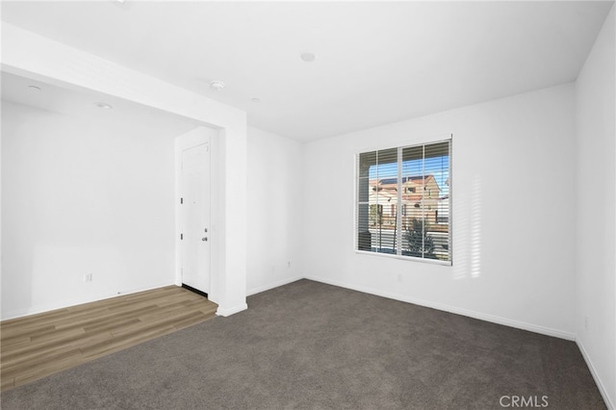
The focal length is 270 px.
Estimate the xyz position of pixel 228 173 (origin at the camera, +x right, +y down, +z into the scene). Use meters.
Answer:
(-1.09, -0.43, 3.66)

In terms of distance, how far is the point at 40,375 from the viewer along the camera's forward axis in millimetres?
2252

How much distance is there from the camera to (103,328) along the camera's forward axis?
124 inches

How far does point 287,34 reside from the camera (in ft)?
6.97

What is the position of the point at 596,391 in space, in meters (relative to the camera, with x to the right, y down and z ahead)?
(2.24, 1.45, 2.06)

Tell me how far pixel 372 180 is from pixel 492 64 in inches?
93.5

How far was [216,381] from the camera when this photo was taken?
218 cm

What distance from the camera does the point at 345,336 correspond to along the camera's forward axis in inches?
117

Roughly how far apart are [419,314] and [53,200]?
5.37 m

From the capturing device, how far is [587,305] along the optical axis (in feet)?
8.07

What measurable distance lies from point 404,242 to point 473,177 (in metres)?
1.35

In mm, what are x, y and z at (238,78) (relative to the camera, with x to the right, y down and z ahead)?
(-755, -1369, 2871)

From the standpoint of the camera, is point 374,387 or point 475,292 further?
point 475,292

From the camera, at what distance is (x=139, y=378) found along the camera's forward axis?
2211 mm

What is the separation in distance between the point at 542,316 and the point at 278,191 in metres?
4.11

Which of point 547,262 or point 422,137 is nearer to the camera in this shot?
point 547,262

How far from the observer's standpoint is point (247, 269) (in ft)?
14.6

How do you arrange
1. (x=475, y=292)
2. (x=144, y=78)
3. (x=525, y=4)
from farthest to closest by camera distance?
1. (x=475, y=292)
2. (x=144, y=78)
3. (x=525, y=4)

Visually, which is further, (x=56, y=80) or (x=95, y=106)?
(x=95, y=106)

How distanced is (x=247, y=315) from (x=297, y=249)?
2.02 meters

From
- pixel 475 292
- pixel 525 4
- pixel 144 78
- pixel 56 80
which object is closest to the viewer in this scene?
pixel 525 4

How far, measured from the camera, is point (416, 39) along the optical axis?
7.16 feet

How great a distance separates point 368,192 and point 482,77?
7.70ft
